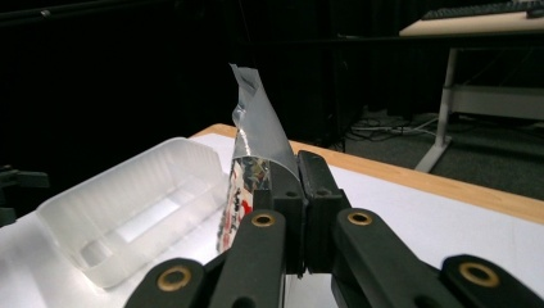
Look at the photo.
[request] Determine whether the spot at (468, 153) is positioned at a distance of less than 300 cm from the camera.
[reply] Yes
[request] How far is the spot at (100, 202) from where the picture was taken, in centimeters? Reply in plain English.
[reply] The spot at (100, 202) is at a depth of 43.6 cm.
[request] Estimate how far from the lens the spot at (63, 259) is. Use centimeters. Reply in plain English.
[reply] The z-distance from the camera to the spot at (63, 259) is 41.4 cm.
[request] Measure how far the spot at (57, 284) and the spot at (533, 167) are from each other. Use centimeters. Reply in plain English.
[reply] The straight-line distance between the spot at (57, 284) and the spot at (533, 167) is 190.7 cm.
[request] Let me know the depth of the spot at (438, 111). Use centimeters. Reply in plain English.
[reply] The estimated depth of the spot at (438, 111) from the camera is 200.1 cm.
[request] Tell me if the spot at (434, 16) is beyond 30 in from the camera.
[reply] Yes
